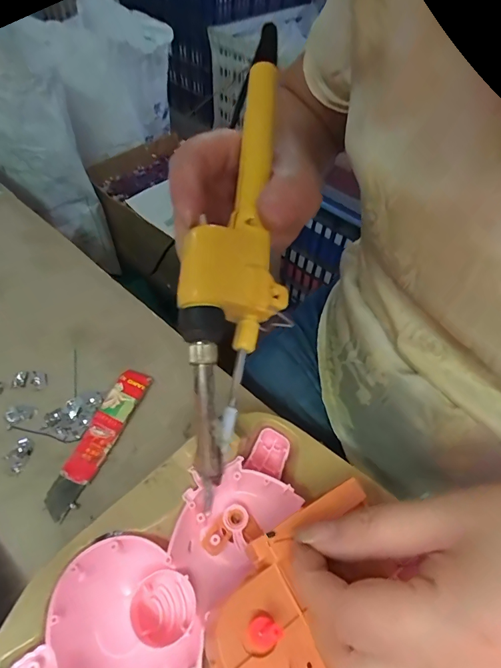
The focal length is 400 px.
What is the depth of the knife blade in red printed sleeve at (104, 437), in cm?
27.3
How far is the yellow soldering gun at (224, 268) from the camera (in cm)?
18.2
